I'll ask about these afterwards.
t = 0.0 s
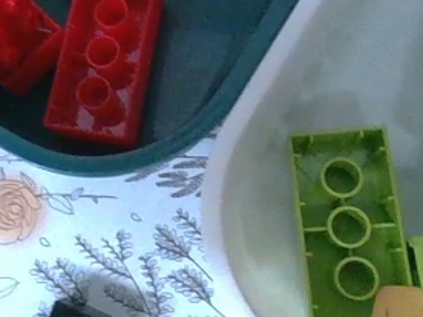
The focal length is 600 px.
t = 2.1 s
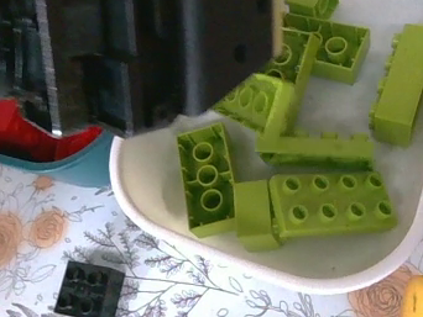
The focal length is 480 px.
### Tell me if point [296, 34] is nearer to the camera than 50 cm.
Yep.

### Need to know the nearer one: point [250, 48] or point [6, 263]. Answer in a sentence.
Point [250, 48] is nearer the lens.

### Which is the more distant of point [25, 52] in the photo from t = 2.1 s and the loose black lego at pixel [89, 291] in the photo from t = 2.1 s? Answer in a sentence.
It's the loose black lego at pixel [89, 291] in the photo from t = 2.1 s.

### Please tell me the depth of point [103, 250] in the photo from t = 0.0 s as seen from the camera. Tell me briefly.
Maybe 23.2 cm.

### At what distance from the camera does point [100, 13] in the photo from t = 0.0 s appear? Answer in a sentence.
I'd estimate 22.1 cm.

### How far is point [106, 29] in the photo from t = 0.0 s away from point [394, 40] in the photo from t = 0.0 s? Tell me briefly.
Approximately 10.8 cm.

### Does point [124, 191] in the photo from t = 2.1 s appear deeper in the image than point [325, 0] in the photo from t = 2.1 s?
Nope.

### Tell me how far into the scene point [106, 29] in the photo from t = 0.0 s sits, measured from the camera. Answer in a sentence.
It's roughly 22.0 cm from the lens.

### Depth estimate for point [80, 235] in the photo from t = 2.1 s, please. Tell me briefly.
Looks like 32.8 cm.

